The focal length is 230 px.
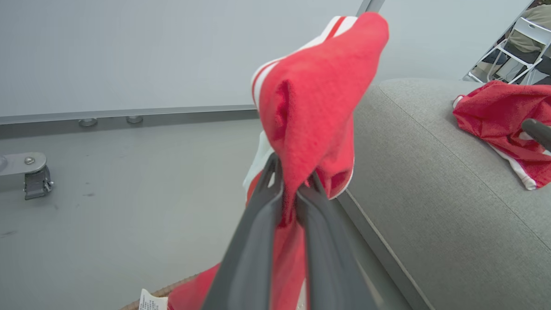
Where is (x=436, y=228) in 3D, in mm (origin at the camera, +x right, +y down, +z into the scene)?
(273, 126, 372)

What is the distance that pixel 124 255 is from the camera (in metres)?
0.42

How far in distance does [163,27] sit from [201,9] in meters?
0.08

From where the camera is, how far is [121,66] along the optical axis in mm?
457

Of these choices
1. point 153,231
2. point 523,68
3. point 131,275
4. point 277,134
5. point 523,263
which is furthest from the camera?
point 523,68

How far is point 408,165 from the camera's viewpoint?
400 millimetres

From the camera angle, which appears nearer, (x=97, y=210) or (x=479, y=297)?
(x=479, y=297)

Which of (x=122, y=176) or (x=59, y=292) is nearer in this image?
(x=59, y=292)

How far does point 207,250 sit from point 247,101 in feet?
1.38

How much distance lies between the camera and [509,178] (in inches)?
13.08

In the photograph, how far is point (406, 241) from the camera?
41.9 cm

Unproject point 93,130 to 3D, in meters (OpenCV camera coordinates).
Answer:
(-0.456, -0.062, 0.564)

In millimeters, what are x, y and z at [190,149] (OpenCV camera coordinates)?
(-227, -16, 616)

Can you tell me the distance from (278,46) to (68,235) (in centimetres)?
60.8

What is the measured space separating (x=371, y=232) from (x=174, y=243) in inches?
16.22

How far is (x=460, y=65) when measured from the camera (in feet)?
3.69

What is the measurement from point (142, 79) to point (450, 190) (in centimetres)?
63.9

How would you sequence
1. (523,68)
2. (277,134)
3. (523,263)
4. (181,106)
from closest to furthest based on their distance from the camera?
(277,134) → (523,263) → (181,106) → (523,68)

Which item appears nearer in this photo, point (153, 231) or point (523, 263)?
point (523, 263)

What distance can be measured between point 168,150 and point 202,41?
285 mm

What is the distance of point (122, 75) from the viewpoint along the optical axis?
0.47 metres

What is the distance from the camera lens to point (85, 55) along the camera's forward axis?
0.41 metres

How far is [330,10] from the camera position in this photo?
564 mm
